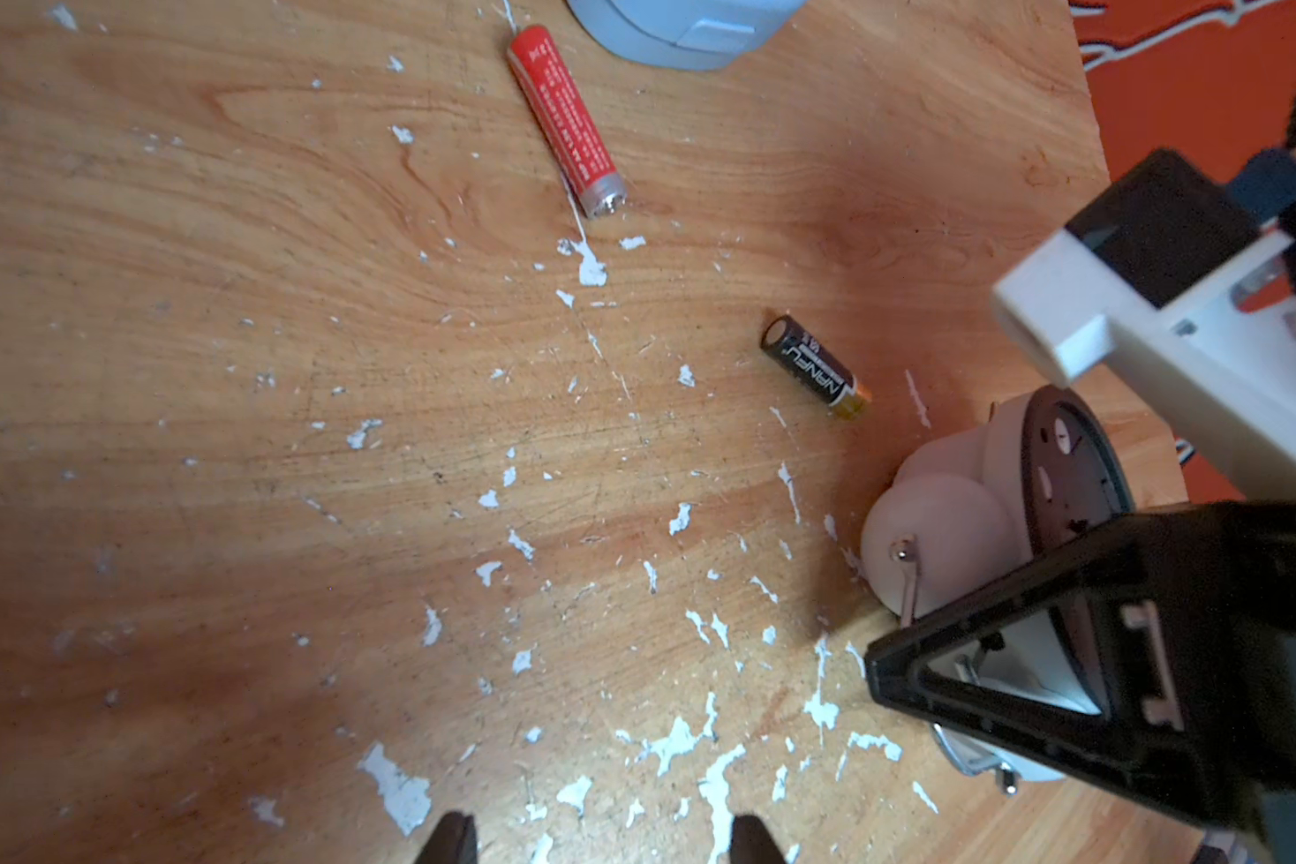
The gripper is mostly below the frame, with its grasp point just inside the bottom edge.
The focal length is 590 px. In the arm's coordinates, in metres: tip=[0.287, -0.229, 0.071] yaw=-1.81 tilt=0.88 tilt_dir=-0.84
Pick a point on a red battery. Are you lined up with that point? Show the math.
Red battery: pixel (537, 61)
Spot straight below the gripper: (491, 784)
Error right in the image ~ -0.001 m
Error up in the image ~ 0.178 m
Image right, in the arm's axes = (cos(yaw), sin(yaw)) = (cos(-1.81), sin(-1.81)) = (-0.237, -0.972)
Image up, in the arm's axes = (-sin(yaw), cos(yaw)) = (0.972, -0.237)
Move = error right * image right + error up * image up = -0.001 * (-0.237, -0.972) + 0.178 * (0.972, -0.237) = (0.173, -0.041) m
Target = tip + move = (0.287, -0.229) + (0.173, -0.041) = (0.460, -0.270) m
Length of the move = sqrt(0.173**2 + (-0.041)**2) = 0.178 m
Lined up (within 0.02 m)? 0.178 >= 0.02, so no
